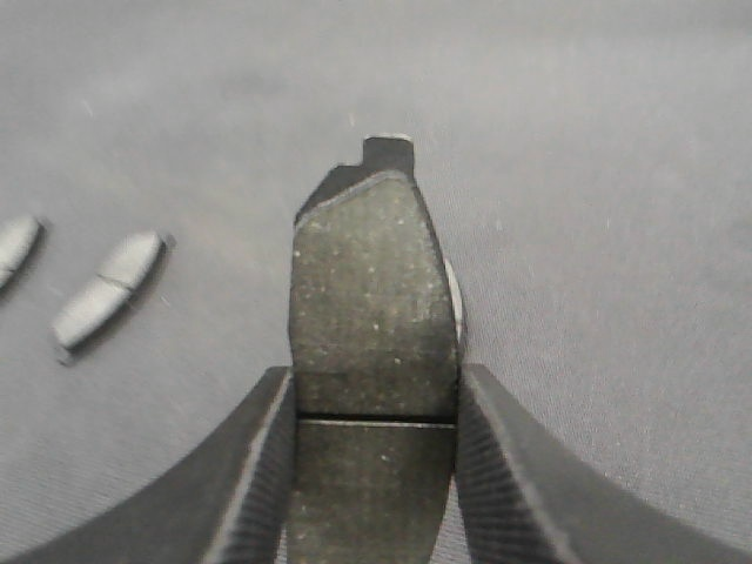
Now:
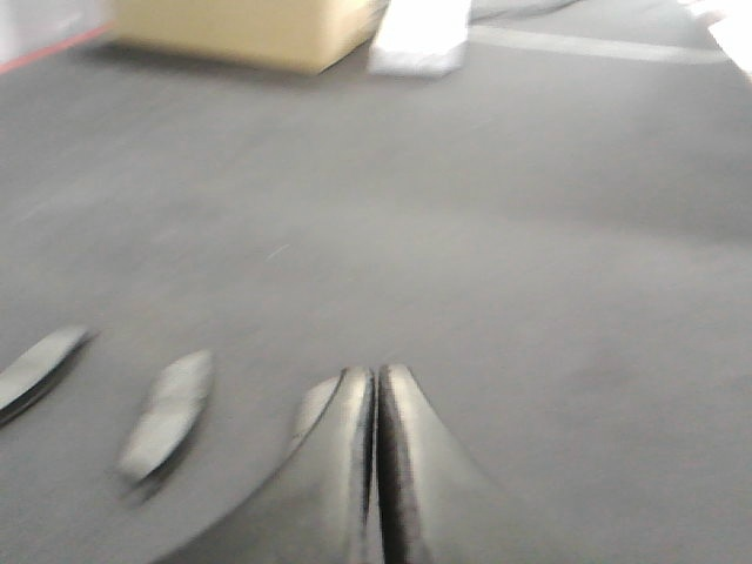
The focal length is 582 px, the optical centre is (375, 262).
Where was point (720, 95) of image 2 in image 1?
out of view
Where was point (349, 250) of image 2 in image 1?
[436, 106]
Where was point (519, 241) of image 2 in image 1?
[645, 66]
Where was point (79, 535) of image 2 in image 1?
[197, 442]
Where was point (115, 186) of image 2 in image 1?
[172, 64]
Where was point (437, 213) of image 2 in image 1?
[537, 44]
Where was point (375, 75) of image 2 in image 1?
out of view
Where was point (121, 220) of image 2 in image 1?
[184, 102]
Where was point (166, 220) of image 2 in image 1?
[230, 96]
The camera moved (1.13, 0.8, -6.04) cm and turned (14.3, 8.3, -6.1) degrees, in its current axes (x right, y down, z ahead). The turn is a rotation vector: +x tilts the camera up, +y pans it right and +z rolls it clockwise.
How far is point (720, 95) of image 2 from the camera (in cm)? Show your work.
In image 1: out of view, so can't triangulate
Depth by eye ≈ 99.2 cm
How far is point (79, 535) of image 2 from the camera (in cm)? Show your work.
In image 1: (197, 442)
Lens distortion: small
Corrected for the turn = (197, 442) rotated by (-14.3, -8.3, 6.1) degrees = (40, 607)
Parallax in y = 607 - 535 = 72 px
Pixels from centre = 607 - 262 = 345 px
Depth = (focal length · move down - pixels from centre · move ahead) / parallax = (582 · 0.8 - 345 · (-6.04)) / 72 = (465.6 - (-2083.8)) / 72 = 2549.4 / 72 = 35.4 cm
